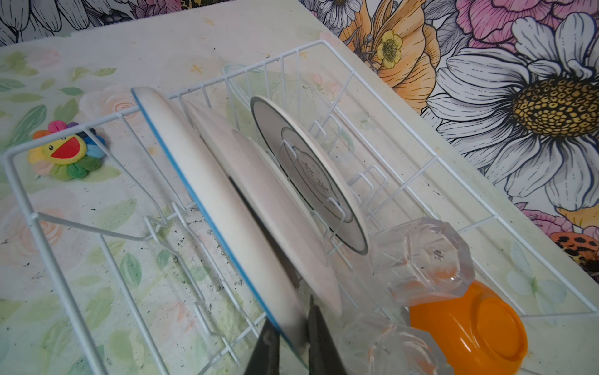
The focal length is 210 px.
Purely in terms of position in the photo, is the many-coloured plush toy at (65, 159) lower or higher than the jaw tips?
higher
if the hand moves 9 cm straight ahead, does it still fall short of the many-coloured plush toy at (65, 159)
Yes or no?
yes
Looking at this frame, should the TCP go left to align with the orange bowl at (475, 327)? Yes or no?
no
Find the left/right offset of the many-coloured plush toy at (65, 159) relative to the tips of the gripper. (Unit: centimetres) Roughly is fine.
left 27 cm
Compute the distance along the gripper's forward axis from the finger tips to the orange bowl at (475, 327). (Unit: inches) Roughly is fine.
3 in
